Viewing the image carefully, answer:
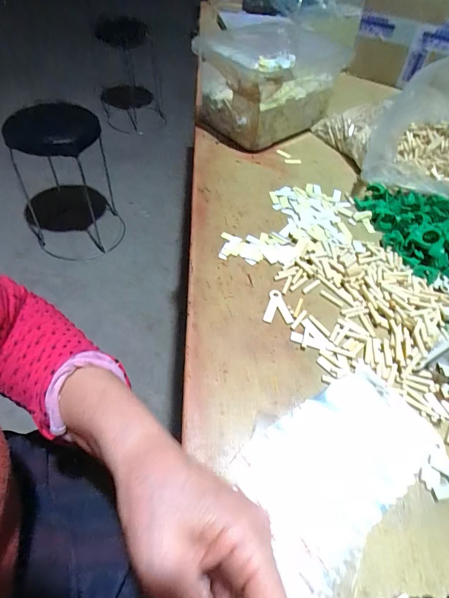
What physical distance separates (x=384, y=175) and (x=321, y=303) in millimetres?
253

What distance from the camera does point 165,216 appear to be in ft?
4.973

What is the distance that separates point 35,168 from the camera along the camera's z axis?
4.029 ft

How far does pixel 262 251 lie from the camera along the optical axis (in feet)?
1.433

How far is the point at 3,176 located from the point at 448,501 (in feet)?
4.680

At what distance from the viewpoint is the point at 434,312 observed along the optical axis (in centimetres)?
37.6

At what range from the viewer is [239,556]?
0.556 ft

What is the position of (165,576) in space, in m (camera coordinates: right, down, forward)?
(-0.028, 0.132, 0.166)

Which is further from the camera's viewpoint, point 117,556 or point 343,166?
point 343,166

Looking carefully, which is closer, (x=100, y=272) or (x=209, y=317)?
(x=209, y=317)

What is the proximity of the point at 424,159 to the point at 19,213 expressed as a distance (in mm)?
1280

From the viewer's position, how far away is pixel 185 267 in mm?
1307

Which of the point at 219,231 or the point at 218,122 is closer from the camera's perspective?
the point at 219,231

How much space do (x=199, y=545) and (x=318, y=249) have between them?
34.8 centimetres

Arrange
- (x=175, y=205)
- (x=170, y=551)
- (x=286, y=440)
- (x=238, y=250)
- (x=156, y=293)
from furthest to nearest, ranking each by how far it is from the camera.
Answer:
(x=175, y=205), (x=156, y=293), (x=238, y=250), (x=286, y=440), (x=170, y=551)

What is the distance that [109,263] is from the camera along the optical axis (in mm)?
1324

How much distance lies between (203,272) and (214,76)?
363mm

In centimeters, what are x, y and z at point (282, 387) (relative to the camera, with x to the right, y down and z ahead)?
(5.4, 8.3, 32.7)

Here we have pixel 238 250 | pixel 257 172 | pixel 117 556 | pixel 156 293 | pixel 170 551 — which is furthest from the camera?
pixel 156 293

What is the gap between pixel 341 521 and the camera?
0.851ft

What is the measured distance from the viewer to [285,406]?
31.5cm

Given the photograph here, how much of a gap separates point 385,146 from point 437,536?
1.478ft

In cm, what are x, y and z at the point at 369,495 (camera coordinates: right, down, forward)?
(11.3, 15.3, 27.2)
